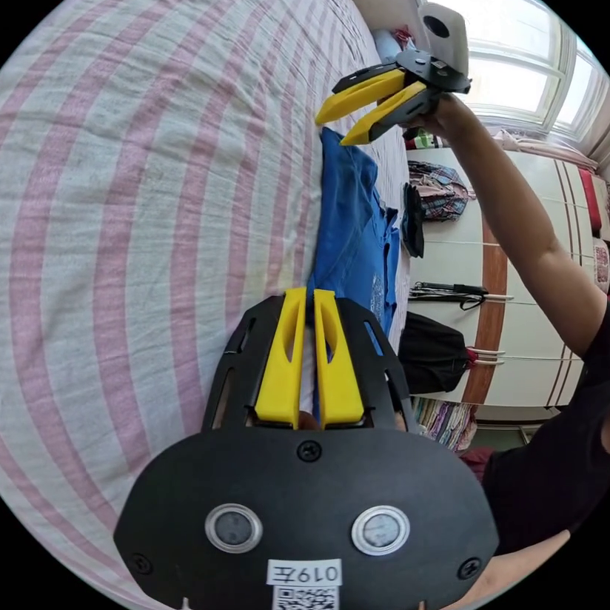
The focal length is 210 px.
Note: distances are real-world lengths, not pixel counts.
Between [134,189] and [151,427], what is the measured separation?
21.5 cm

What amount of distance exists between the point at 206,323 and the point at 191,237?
9.1cm

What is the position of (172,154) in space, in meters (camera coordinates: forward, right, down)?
(0.140, -0.127, -0.141)

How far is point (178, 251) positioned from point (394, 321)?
5.310 feet

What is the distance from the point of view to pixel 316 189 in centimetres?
38.2

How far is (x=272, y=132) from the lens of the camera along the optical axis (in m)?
0.251

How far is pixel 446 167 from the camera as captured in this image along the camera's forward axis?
8.822 ft

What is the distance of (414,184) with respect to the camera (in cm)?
280.5

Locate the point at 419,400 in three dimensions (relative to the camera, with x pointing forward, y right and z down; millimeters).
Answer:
(3598, 2282, 1947)

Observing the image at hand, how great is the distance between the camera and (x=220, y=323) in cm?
22.5

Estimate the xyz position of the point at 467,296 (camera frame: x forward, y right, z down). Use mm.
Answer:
(2905, 2747, -96)

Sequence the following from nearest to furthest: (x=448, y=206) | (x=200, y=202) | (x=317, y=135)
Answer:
(x=200, y=202)
(x=317, y=135)
(x=448, y=206)

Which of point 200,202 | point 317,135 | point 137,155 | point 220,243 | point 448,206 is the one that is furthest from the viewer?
point 448,206

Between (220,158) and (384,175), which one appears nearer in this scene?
(220,158)

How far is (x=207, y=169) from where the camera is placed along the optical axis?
181 millimetres

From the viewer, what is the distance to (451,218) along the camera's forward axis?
9.194 ft

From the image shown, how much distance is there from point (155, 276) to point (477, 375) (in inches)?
179.09

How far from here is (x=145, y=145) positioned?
0.114 meters

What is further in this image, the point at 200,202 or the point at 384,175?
the point at 384,175

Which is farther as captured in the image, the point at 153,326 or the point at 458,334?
the point at 458,334

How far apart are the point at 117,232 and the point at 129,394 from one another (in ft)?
0.445

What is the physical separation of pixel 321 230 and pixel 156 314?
0.336m

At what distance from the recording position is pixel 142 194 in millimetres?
128
